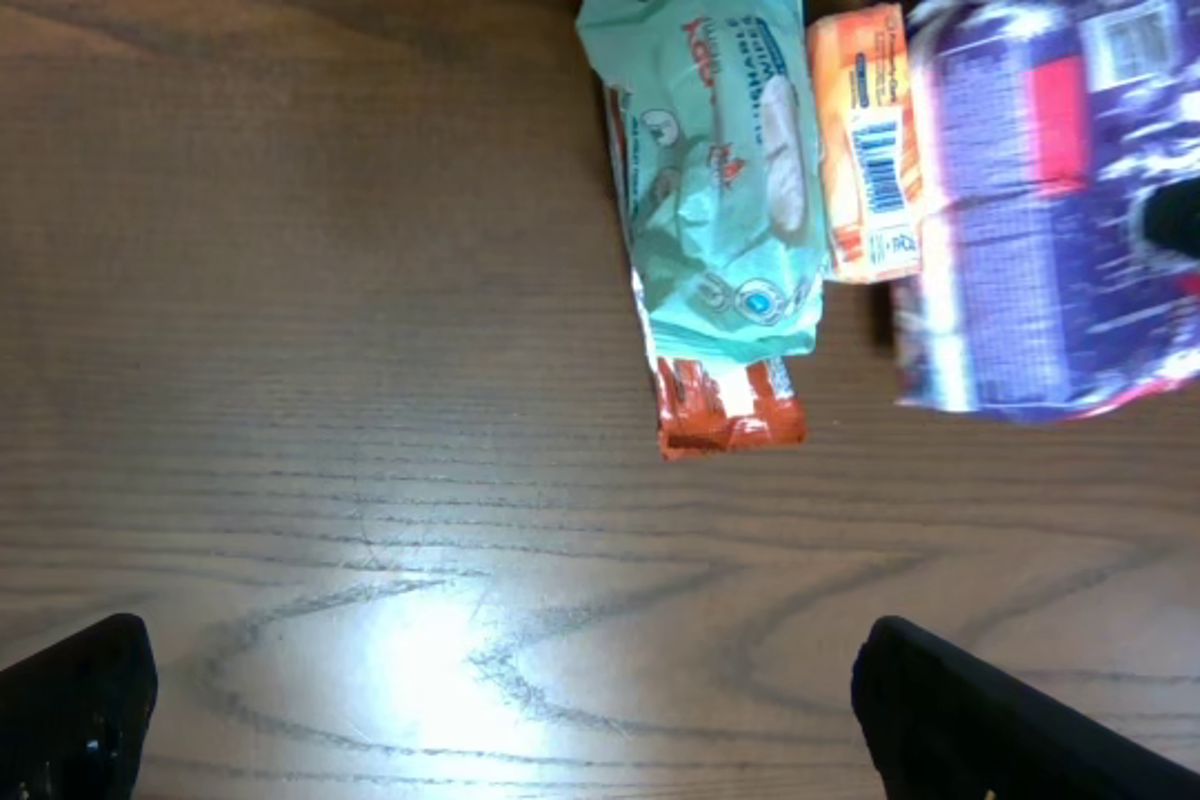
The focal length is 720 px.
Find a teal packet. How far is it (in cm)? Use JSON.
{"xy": [701, 58], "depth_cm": 18.0}
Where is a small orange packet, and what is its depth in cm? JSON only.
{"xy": [858, 56], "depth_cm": 19.4}
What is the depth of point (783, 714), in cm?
29.9
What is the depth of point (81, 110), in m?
0.22
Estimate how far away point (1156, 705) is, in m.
0.32
